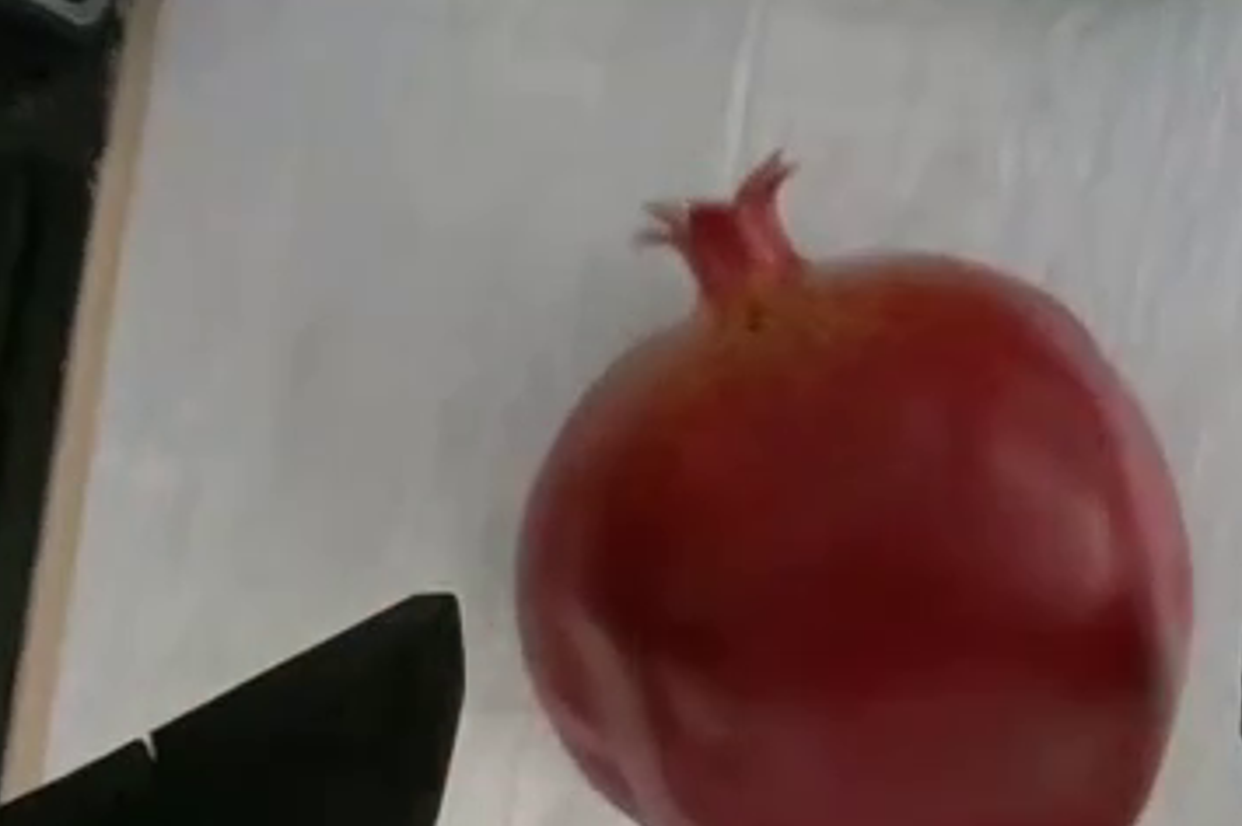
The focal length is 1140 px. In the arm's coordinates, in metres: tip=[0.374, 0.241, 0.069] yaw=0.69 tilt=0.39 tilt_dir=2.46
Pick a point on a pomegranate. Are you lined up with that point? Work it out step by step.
Pomegranate: pixel (851, 582)
Going straight down, the gripper lands at: (873, 643)
Offset right in the picture ≈ -0.003 m
Offset up in the picture ≈ 0.006 m
Picture right, in the arm's axes = (cos(yaw), sin(yaw)) = (cos(0.69), sin(0.69)) = (0.771, 0.637)
Picture up, in the arm's axes = (-sin(yaw), cos(yaw)) = (-0.637, 0.771)
Move = offset right * picture right + offset up * picture up = -0.003 * (0.771, 0.637) + 0.006 * (-0.637, 0.771) = (-0.006, 0.003) m
New position = tip + move = (0.374, 0.241) + (-0.006, 0.003) = (0.368, 0.244) m
Length of the move = sqrt((-0.006)^2 + 0.003^2) = 0.007 m
Lined up (within 0.02 m)? 0.007 < 0.02, so yes
